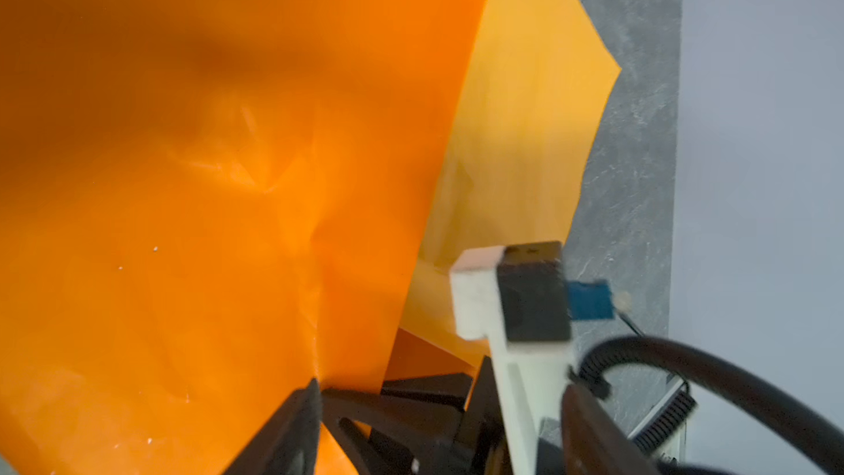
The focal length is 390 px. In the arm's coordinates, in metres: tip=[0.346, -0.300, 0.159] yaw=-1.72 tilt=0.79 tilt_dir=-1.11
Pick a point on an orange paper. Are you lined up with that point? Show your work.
Orange paper: pixel (171, 150)
Going straight down, the gripper lands at: (251, 286)
Gap right in the picture: about -0.034 m
Gap up in the picture: about 0.065 m
Picture right, in the arm's axes = (cos(yaw), sin(yaw)) = (cos(-1.72), sin(-1.72)) = (-0.149, -0.989)
Picture up, in the arm's axes = (-sin(yaw), cos(yaw)) = (0.989, -0.149)
Move = gap right * picture right + gap up * picture up = -0.034 * (-0.149, -0.989) + 0.065 * (0.989, -0.149) = (0.069, 0.024) m
New position = tip + move = (0.346, -0.300) + (0.069, 0.024) = (0.415, -0.276) m
Length of the move = sqrt(0.069^2 + 0.024^2) = 0.073 m
Lined up (within 0.02 m)? 0.073 >= 0.02, so no
